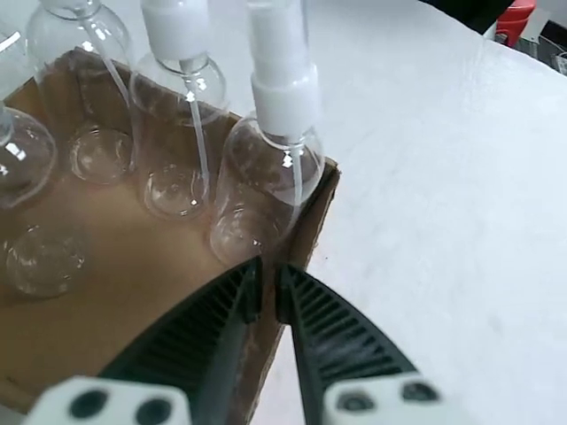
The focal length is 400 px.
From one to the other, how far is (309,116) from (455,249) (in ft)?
0.604

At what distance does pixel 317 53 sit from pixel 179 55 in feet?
0.720

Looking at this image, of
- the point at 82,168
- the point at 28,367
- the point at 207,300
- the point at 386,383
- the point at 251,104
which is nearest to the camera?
the point at 386,383

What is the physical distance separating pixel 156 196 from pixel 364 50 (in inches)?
8.91

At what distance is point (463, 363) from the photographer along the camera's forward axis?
23.2cm

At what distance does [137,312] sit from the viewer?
20.4 cm

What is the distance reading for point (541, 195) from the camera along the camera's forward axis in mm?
317

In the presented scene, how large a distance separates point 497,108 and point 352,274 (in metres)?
0.226

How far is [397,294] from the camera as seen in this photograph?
0.243 m

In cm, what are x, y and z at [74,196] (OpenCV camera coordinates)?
(-12.2, -0.9, 22.6)

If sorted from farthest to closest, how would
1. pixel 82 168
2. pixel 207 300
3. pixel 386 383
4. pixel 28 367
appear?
pixel 82 168
pixel 28 367
pixel 207 300
pixel 386 383

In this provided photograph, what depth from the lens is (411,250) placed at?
26.2 centimetres

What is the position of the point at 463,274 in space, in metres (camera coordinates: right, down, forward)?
(0.113, 0.040, 0.263)

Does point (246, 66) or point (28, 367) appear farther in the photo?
point (246, 66)

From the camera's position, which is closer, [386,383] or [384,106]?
[386,383]

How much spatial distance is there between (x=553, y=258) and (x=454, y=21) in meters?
0.255

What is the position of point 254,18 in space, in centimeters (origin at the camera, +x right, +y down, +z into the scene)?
(-1.0, -5.3, 10.9)

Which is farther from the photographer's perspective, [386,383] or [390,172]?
[390,172]

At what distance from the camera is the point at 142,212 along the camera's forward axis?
23.1cm

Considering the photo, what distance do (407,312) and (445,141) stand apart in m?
0.151

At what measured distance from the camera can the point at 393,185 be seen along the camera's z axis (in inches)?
11.22

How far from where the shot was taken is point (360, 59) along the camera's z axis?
0.342 meters

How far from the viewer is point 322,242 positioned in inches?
9.75
